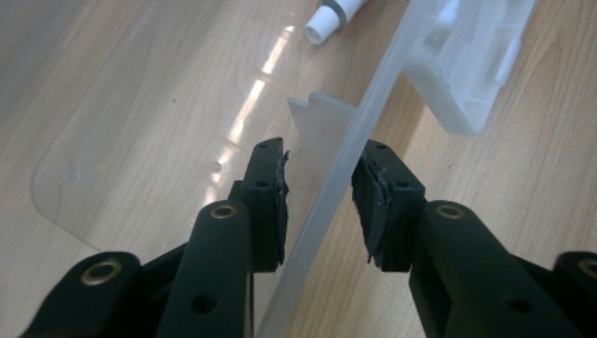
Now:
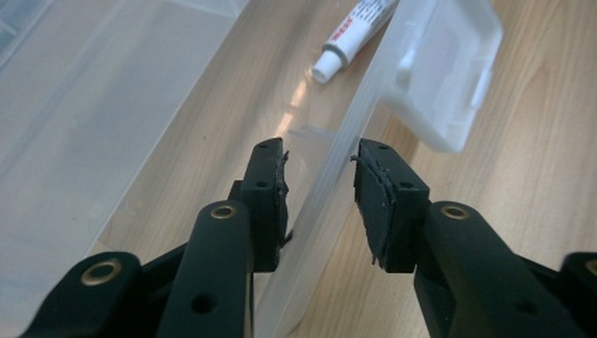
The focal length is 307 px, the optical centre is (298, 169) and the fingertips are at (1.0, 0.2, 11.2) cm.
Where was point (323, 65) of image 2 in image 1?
[318, 23]
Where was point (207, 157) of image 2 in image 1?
[177, 123]
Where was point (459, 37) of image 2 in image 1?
out of view
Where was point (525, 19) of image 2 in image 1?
out of view
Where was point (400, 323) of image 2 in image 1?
[391, 313]
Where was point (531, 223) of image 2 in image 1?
[532, 212]
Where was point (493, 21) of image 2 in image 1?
out of view
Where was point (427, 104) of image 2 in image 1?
[448, 76]
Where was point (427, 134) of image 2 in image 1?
[448, 111]
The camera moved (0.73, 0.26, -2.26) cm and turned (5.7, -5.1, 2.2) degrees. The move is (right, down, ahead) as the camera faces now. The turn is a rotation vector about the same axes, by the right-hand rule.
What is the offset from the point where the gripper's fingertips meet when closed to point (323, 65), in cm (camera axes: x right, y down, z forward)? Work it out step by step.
In image 1: (318, 23)
Lens distortion: small
With the camera's turn undone = (318, 23) rotated by (-5.7, 5.1, -2.2) degrees = (339, 57)
Shift in x = 339 - 323 = 16 px
Pixels from centre = 339 - 298 = 41 px
Depth = (focal length · move right - pixels from centre · move ahead) / shift = (307 · 0.73 - 41 · (-2.26)) / 16 = (224.11 - (-92.66)) / 16 = 316.77 / 16 = 19.8 cm
Right of the camera = (x - centre x) · depth / focal length = (323 - 298) · 19.8 / 307 = 1.6 cm
Down from the camera = (y - centre y) · depth / focal length = (65 - 169) · 19.8 / 307 = -6.7 cm
From the fingertips = (right, down, depth) - fingertips = (1.6, -6.7, 19.8) - (1.0, 0.2, 11.2) = (0.6, -6.9, 8.6) cm
If I closed now, would that point be between the fingertips? no
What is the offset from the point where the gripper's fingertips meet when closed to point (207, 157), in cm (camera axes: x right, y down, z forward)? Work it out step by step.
In image 1: (177, 123)
Lens distortion: small
With the camera's turn undone = (177, 123) rotated by (-5.7, 5.1, -2.2) degrees = (207, 159)
Shift in y = 159 - 157 = 2 px, too small to triangulate
Depth by eye ≈ 21.4 cm
Right of the camera = (x - centre x) · depth / focal length = (207 - 298) · 21.4 / 307 = -6.3 cm
Down from the camera = (y - centre y) · depth / focal length = (157 - 169) · 21.4 / 307 = -0.8 cm
From the fingertips = (right, down, depth) - fingertips = (-6.3, -0.8, 21.4) - (1.0, 0.2, 11.2) = (-7.3, -1.0, 10.2) cm
If I closed now, would that point be between the fingertips? no
